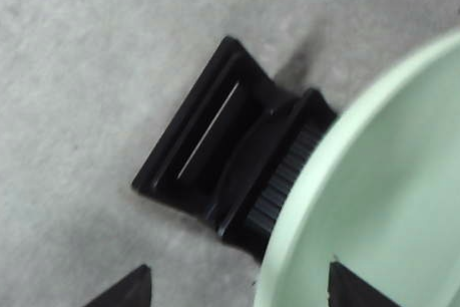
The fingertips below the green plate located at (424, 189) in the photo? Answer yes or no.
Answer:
yes
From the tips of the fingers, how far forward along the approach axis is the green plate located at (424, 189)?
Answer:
7 centimeters
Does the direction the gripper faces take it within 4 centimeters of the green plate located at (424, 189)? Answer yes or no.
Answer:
no
